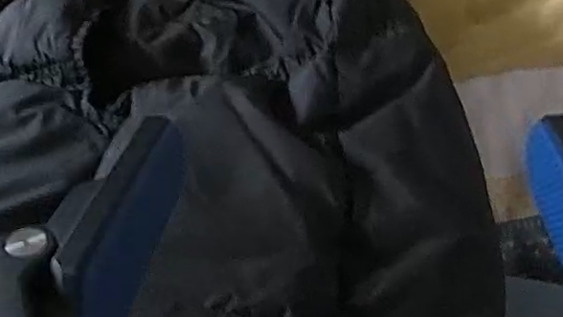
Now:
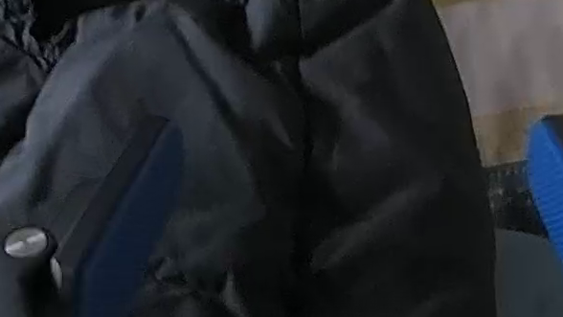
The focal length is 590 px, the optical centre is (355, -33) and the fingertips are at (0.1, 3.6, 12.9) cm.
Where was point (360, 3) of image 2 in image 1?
[390, 83]
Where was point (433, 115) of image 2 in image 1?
[453, 179]
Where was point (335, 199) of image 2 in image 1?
[372, 248]
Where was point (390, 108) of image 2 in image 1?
[416, 174]
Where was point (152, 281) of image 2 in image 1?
[222, 313]
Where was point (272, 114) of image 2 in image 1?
[320, 179]
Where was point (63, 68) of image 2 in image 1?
[123, 135]
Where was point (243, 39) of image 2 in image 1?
[289, 114]
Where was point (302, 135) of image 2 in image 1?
[344, 196]
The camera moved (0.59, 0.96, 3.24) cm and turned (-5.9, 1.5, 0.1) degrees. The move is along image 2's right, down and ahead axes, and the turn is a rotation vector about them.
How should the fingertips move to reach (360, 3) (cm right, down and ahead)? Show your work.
Same point in image 1: (390, 83)
Lens distortion: too large to triangulate
Depth by eye ≈ 19.6 cm
Right of the camera = (x − centre x) × depth / focal length = (360 − 355) × 19.6 / 590 = 0.2 cm
Down from the camera = (y − centre y) × depth / focal length = (3 − (-33)) × 19.6 / 590 = 1.2 cm
From the fingertips = (right, down, depth) − fingertips = (0.2, 1.2, 19.6) − (0.1, 3.6, 12.9) = (0.1, -2.4, 6.7) cm
Between the fingers? no
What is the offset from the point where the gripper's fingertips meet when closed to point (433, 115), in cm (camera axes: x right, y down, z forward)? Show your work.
Same point in image 1: (453, 179)
Lens distortion: too large to triangulate
Depth by eye ≈ 16.0 cm
Right of the camera = (x − centre x) × depth / focal length = (433 − 355) × 16.0 / 590 = 2.1 cm
Down from the camera = (y − centre y) × depth / focal length = (115 − (-33)) × 16.0 / 590 = 4.0 cm
From the fingertips = (right, down, depth) − fingertips = (2.1, 4.0, 16.0) − (0.1, 3.6, 12.9) = (2.0, 0.4, 3.1) cm
Between the fingers? no
